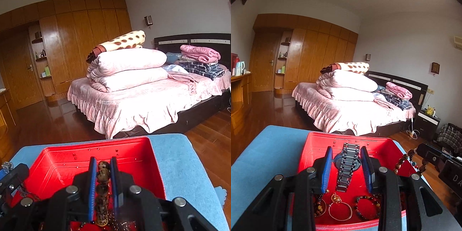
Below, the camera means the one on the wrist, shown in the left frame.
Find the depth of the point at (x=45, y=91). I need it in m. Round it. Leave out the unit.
3.28
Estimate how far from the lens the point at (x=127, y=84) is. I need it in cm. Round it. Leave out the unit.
112
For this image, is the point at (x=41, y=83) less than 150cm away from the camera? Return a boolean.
False
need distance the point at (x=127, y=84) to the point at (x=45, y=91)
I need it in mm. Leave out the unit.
2831
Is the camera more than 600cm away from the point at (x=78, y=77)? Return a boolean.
False
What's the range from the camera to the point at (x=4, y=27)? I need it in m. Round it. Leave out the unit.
2.10
